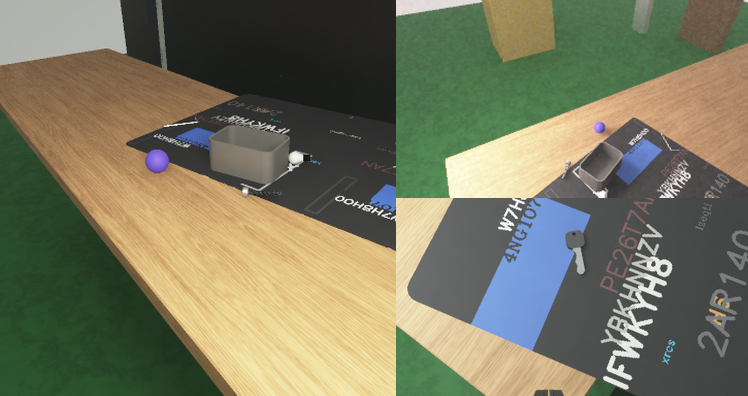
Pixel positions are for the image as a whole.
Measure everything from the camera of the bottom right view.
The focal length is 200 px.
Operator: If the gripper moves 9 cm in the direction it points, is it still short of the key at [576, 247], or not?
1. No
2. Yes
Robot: 2. Yes
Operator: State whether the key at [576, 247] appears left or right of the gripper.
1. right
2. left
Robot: 1. right
